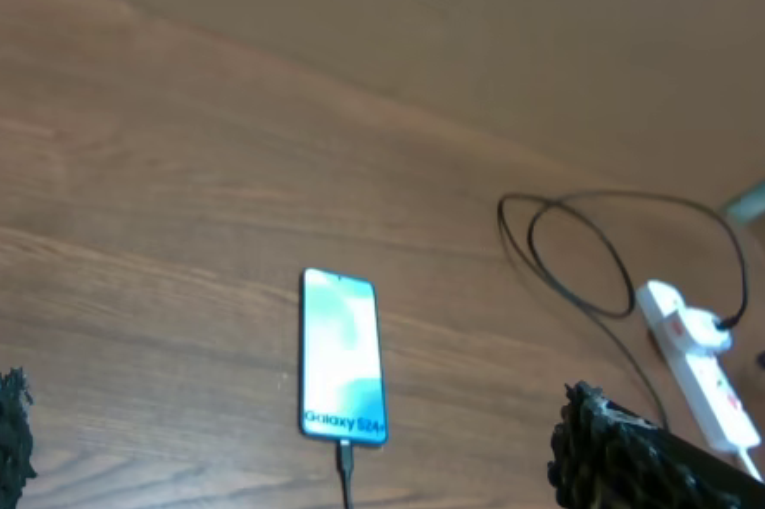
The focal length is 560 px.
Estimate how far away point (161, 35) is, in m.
0.681
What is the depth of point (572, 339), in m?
0.628
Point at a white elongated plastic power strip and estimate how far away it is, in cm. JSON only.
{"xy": [691, 340], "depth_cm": 64.0}
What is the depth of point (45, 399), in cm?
37.9
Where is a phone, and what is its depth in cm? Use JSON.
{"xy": [342, 411], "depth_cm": 45.1}
